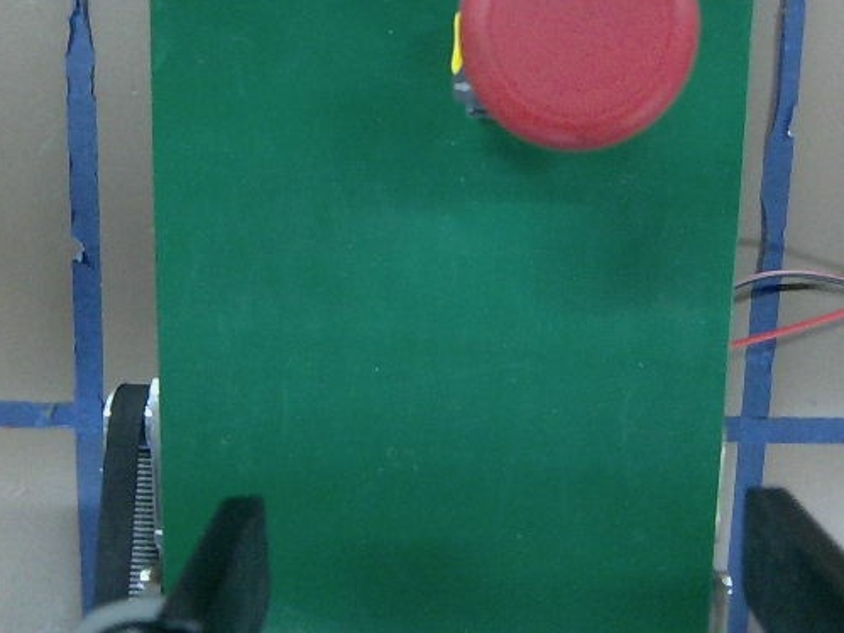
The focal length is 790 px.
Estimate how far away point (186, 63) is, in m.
0.192
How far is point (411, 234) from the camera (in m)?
0.199
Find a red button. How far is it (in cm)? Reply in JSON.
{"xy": [579, 5], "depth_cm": 14.0}
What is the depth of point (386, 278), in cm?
20.1
